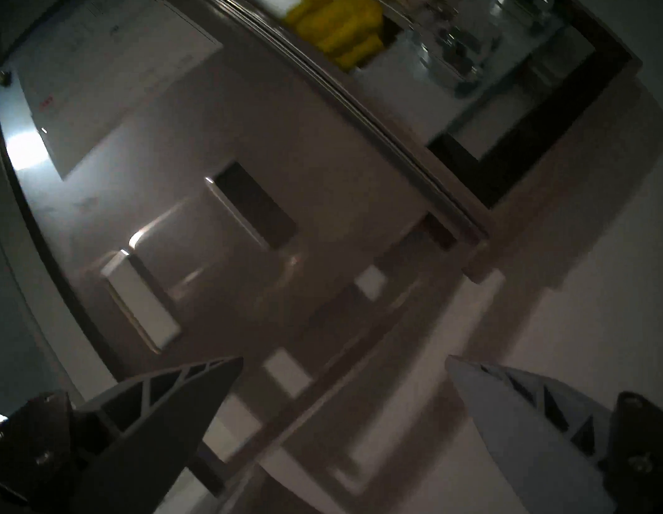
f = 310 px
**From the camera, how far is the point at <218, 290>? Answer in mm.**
242

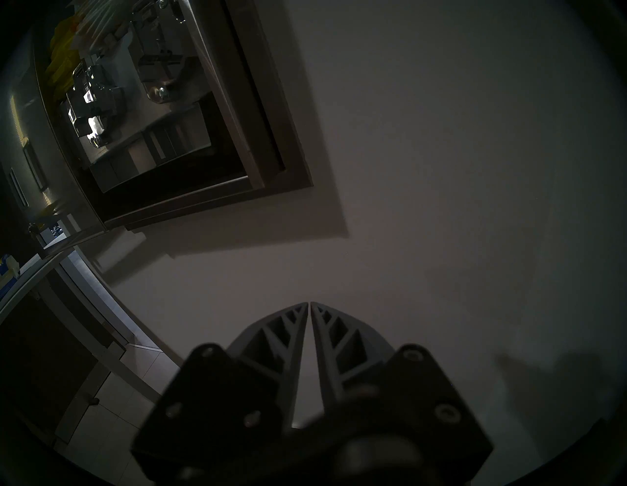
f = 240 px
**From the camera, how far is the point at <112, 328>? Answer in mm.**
1625

